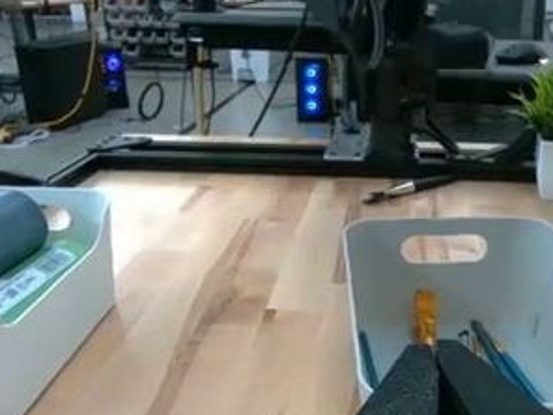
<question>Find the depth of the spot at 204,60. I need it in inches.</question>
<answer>~53.7 in.</answer>
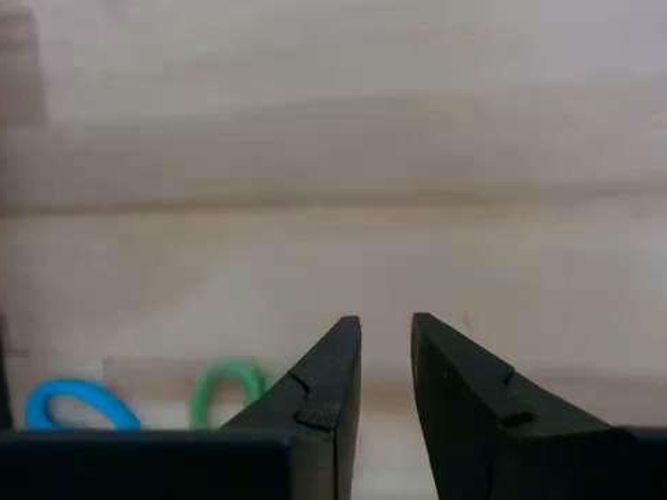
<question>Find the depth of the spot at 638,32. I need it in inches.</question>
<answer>~4.4 in.</answer>
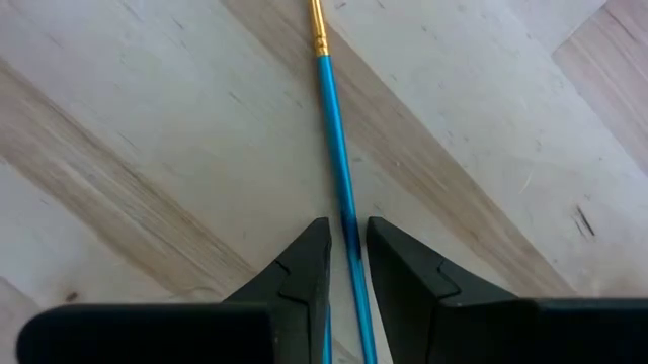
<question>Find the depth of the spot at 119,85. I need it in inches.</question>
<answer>~3.9 in.</answer>
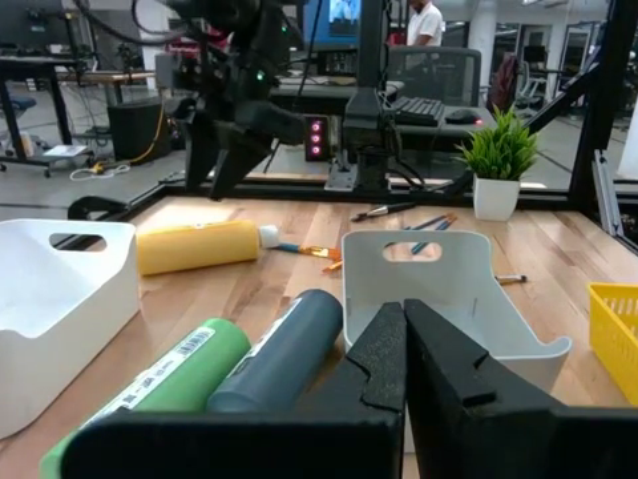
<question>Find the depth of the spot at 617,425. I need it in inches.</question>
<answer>~1.3 in.</answer>
